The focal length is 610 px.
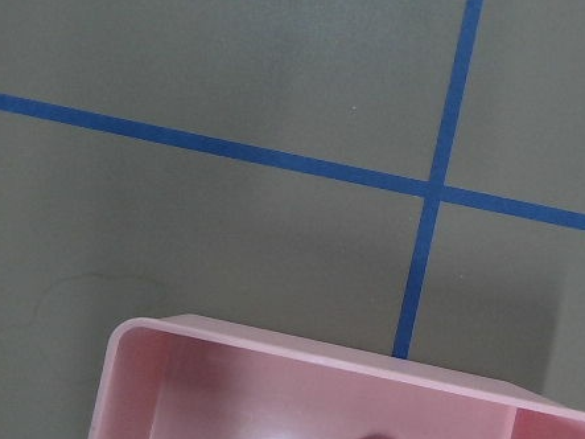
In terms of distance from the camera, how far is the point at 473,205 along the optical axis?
38.4 centimetres

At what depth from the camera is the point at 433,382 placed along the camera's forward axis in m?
0.28

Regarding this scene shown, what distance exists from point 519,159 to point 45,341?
12.60 inches

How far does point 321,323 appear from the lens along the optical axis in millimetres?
383

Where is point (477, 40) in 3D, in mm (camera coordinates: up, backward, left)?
(112, -387, -116)

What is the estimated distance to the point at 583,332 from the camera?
0.38 metres

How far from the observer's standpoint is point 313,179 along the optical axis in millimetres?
386

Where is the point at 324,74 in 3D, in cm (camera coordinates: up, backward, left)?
(9.0, -38.7, -2.0)

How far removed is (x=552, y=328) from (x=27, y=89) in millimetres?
363

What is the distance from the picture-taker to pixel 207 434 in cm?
37.9

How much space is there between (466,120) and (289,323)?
0.17 metres

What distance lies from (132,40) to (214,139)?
0.262 feet

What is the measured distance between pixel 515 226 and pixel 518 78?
9.3 cm

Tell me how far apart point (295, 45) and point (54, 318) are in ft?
0.75

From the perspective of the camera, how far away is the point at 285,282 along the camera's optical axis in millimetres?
384

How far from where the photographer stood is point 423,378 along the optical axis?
28.4 cm

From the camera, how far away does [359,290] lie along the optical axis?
0.38 metres

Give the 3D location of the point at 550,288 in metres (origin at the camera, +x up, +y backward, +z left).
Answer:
(-0.044, -0.382, -0.163)
